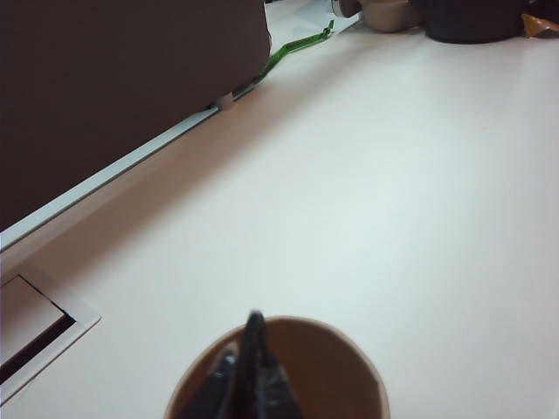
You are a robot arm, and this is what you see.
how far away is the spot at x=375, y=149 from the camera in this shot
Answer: Roughly 0.41m.
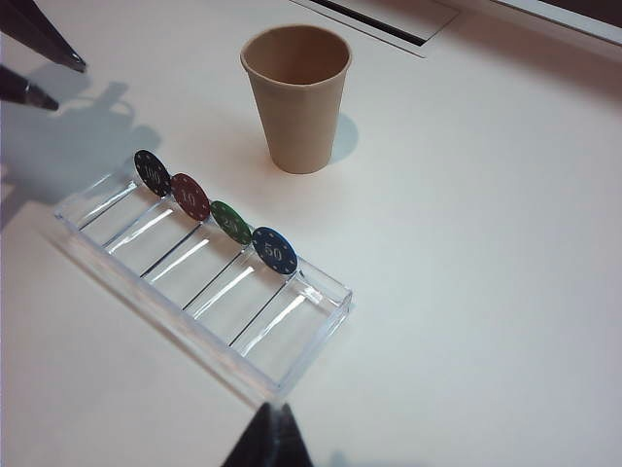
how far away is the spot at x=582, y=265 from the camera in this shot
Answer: Roughly 0.31m.
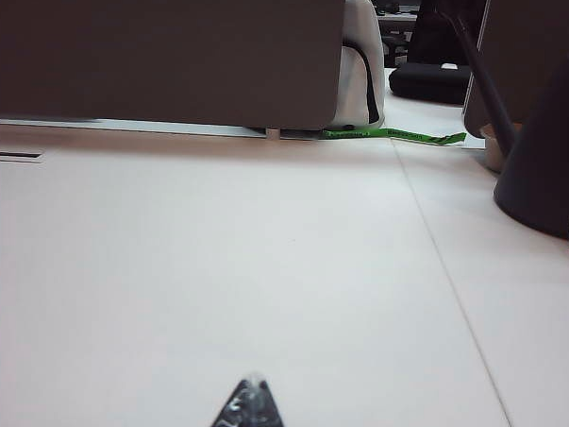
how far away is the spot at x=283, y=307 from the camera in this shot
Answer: Roughly 0.35m.
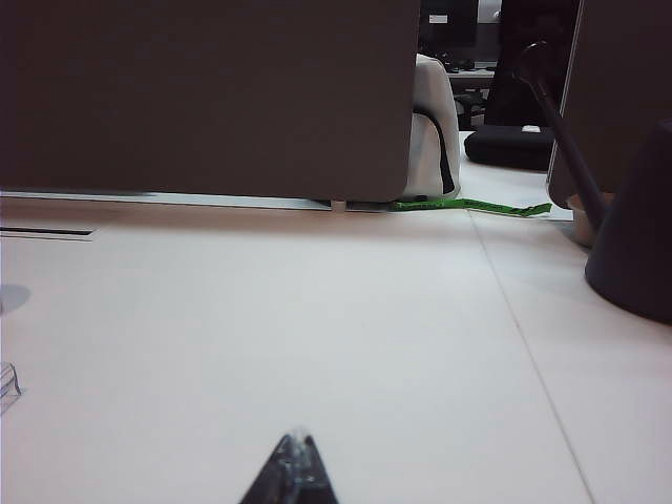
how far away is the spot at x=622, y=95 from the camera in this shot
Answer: Roughly 0.61m.
